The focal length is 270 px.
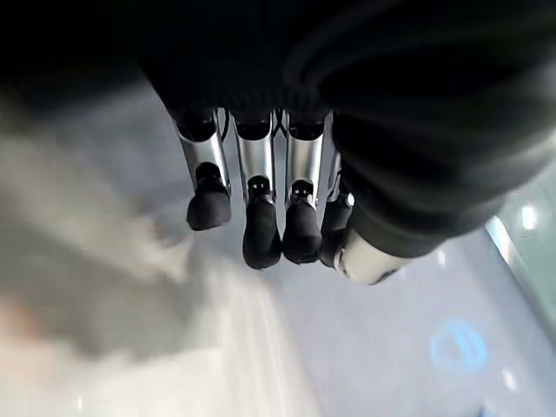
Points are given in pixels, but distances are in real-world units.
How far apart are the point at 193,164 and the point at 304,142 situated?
2.17 inches

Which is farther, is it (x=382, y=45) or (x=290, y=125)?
(x=290, y=125)

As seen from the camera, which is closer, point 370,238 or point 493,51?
point 493,51

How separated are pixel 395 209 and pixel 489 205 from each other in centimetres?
2.0

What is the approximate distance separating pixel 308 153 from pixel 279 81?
0.220 feet

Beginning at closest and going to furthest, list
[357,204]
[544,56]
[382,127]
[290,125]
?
[544,56]
[382,127]
[357,204]
[290,125]

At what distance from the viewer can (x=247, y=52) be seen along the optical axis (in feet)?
0.204

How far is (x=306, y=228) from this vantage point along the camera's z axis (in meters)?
0.134

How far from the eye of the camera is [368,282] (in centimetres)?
12.3

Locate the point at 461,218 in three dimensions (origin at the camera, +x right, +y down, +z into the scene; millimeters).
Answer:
(42, -1, 64)

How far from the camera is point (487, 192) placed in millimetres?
54

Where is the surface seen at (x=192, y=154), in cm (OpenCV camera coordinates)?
(-4.3, -3.3, 12.8)

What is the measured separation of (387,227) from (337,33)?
0.052 metres

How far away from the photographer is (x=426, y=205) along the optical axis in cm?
6.4

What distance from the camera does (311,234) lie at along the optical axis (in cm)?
13.3

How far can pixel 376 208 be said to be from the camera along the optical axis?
77mm

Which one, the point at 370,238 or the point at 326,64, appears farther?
the point at 370,238

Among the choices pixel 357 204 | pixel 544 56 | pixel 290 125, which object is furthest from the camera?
pixel 290 125

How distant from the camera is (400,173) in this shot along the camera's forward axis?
6.2 cm

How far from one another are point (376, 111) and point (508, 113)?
0.021 m

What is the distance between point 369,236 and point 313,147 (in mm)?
57

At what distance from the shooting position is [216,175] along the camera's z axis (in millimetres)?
136

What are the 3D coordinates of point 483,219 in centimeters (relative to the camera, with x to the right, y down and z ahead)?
(4.8, -0.1, 6.5)
